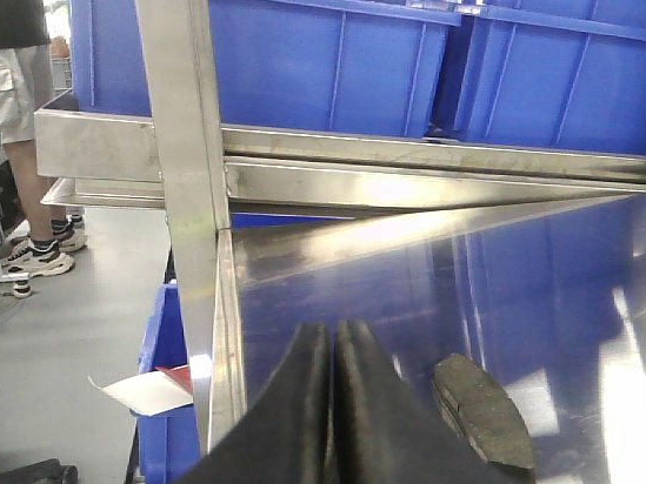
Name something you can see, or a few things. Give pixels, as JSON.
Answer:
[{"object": "person", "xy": [8, 29]}]

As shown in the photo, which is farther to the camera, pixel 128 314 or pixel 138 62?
pixel 128 314

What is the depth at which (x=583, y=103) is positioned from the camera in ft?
2.451

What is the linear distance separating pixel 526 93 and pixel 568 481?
0.542 metres

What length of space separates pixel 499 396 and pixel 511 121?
0.486 m

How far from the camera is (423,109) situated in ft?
2.429

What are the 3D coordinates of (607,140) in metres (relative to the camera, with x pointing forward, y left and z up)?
(0.773, -0.379, 0.136)

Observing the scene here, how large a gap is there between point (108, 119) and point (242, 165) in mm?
150

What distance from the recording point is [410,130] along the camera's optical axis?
0.751 meters

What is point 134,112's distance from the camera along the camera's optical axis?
2.347ft

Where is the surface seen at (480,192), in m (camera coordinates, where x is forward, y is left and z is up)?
(0.678, -0.184, 0.058)

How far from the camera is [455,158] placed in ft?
2.287

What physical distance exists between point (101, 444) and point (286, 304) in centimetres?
125.1

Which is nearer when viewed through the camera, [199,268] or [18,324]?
[199,268]

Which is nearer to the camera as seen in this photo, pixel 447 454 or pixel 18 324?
pixel 447 454

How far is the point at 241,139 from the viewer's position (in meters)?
0.655

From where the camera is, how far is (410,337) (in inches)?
17.01

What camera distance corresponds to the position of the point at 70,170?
0.635 m
